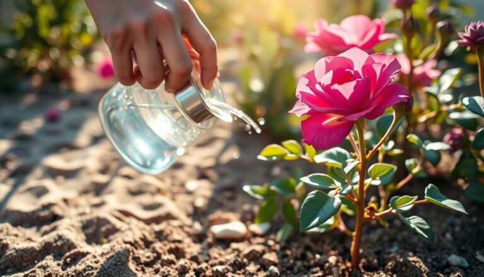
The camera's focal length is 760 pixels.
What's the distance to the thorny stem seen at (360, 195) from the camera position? 0.765 m
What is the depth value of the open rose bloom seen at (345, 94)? 0.672 m
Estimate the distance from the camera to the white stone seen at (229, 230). 0.931 m
